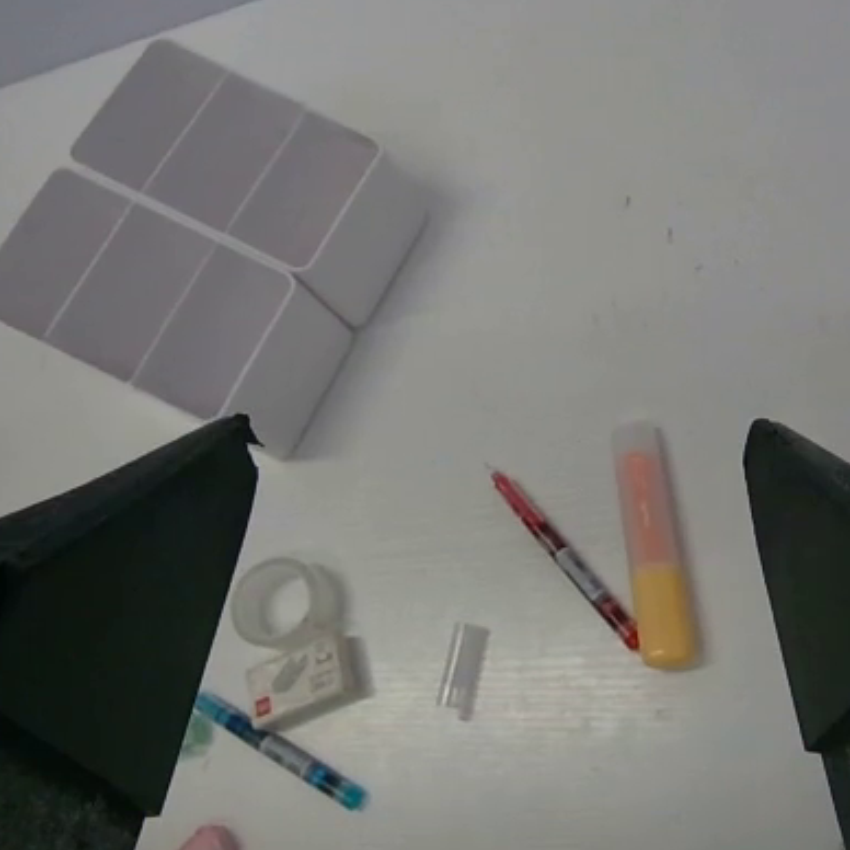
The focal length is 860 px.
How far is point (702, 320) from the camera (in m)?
0.462
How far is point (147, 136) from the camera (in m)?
0.492
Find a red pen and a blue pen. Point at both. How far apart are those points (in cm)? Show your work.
Red pen: at (518, 500), depth ≈ 44.5 cm
Blue pen: at (226, 715), depth ≈ 44.5 cm
Offset across the image ≈ 19.0 cm
Depth offset = 44.5 − 44.5 = 0.0 cm
Straight-line distance = √(offset across the image² + depth offset²) = √(19.0² + 0.0²) = 19.0 cm
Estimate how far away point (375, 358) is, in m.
0.521
